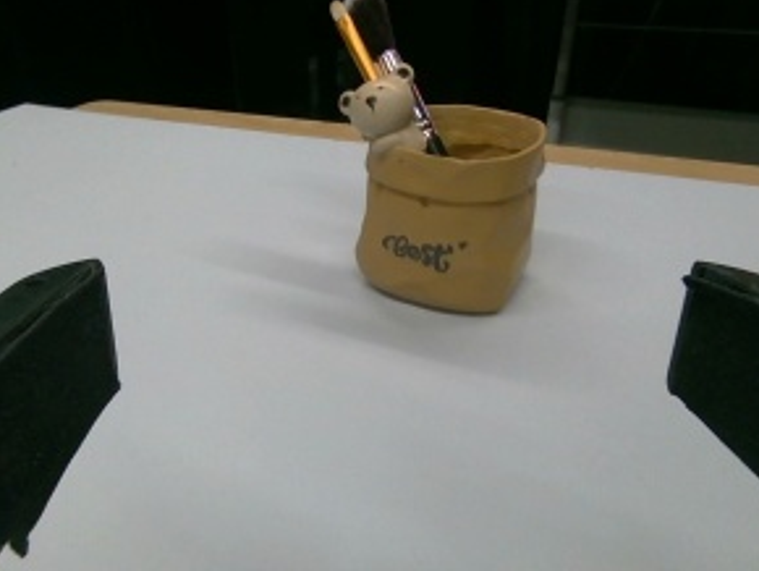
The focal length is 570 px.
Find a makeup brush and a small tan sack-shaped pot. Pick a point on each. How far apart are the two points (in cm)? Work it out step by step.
Makeup brush: at (365, 1), depth ~ 26.2 cm
Small tan sack-shaped pot: at (446, 237), depth ~ 24.0 cm
Gap across the image ~ 11.4 cm
Depth gap = 26.2 - 24.0 = 2.2 cm
Distance = sqrt(gap across the image**2 + depth gap**2) = sqrt(11.4**2 + 2.2**2) = 11.6 cm
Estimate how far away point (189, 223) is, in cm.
36.6
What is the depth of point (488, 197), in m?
0.23
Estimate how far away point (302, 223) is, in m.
0.36
